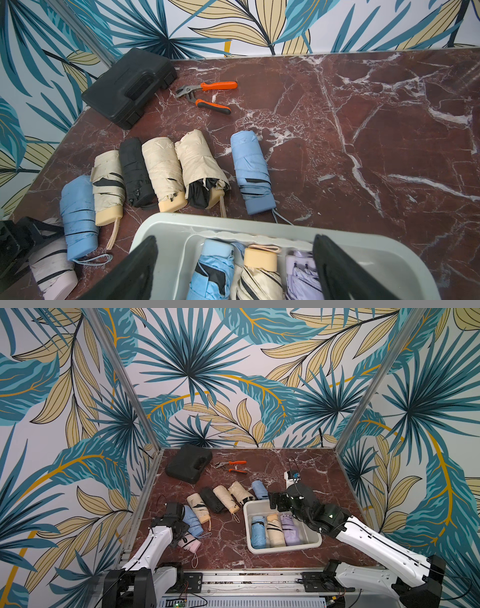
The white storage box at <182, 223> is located 12.4 centimetres from the end effector's fingertips.
